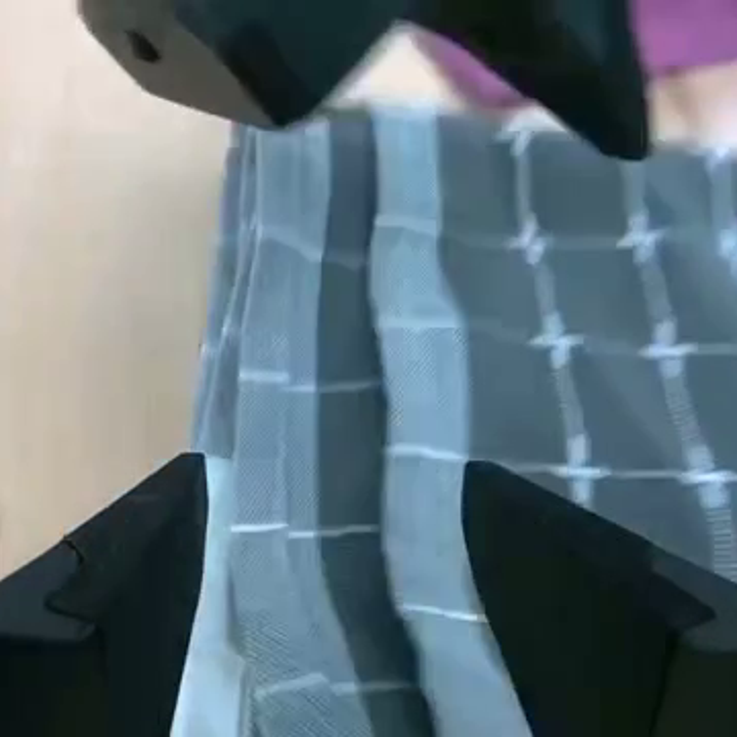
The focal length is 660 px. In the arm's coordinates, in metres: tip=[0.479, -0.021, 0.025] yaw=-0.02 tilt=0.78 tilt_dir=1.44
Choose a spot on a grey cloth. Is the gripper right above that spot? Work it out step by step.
Grey cloth: at (629, 328)
Where the gripper would land: (309, 524)
Offset right in the image ≈ 0.086 m
Offset up in the image ≈ 0.054 m
Image right, in the arm's axes = (cos(yaw), sin(yaw)) = (cos(-0.02), sin(-0.02)) = (1.000, -0.020)
Image up, in the arm's axes = (-sin(yaw), cos(yaw)) = (0.020, 1.000)
Move = offset right × image right + offset up × image up = 0.086 × (1.000, -0.020) + 0.054 × (0.020, 1.000) = (0.087, 0.052) m
Target = tip + move = (0.479, -0.021) + (0.087, 0.052) = (0.566, 0.031) m
Distance to move = √(0.087² + 0.052²) = 0.101 m
Lined up (within 0.02 m)? 0.101 ≥ 0.02, so no
